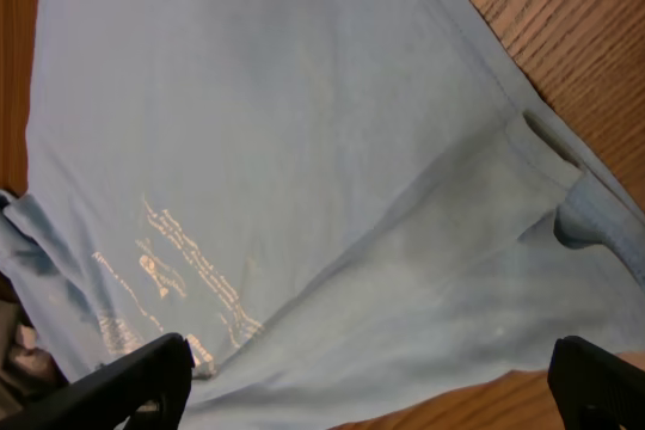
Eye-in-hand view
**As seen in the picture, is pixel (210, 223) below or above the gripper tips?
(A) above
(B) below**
A

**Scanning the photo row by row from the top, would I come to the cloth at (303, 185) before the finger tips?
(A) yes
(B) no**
A

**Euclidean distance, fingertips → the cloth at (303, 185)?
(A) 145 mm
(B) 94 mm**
A

